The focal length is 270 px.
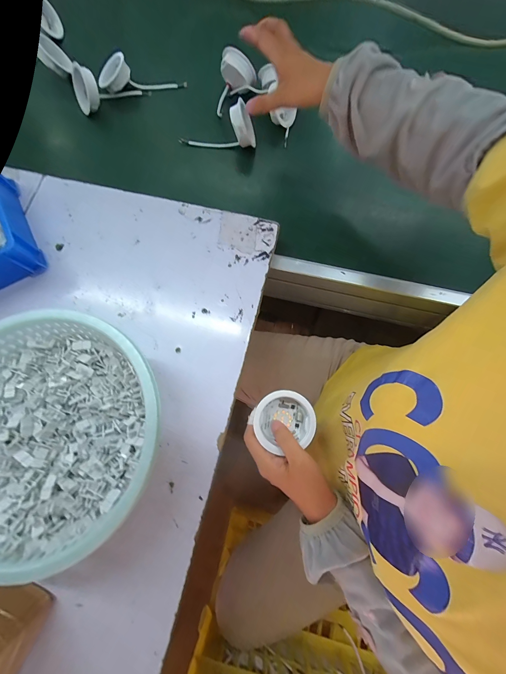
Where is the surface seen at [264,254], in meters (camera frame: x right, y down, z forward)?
(0.017, -0.125, 0.404)

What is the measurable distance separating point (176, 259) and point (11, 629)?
0.44 metres

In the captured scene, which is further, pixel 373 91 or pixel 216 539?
pixel 216 539

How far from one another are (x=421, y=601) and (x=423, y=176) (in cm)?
41.4

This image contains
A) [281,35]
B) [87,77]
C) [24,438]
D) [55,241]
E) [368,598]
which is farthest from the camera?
[87,77]

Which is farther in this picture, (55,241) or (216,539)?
(216,539)

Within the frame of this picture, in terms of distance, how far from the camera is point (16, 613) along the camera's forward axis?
0.879ft

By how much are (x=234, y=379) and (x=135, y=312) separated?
173mm

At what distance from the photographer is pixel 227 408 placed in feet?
1.16

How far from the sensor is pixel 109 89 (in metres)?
0.54

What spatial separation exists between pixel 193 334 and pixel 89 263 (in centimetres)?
20.3

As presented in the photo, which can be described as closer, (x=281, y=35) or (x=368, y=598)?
(x=368, y=598)

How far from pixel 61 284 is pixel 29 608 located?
38.7 centimetres

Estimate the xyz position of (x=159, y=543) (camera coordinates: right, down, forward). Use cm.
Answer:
(-11.2, 24.6, 32.0)

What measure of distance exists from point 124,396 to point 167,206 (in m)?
0.30

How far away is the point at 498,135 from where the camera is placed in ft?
0.84

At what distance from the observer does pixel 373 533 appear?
22.7 cm

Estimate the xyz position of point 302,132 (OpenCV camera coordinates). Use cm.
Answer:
(9.5, -39.1, 51.2)

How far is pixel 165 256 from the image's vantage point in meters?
0.41

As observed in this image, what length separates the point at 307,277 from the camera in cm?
44.0

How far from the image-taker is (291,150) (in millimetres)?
514

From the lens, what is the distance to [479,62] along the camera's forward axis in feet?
2.00

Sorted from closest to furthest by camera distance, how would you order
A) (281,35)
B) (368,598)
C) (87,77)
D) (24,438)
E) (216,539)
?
(368,598) → (24,438) → (281,35) → (87,77) → (216,539)
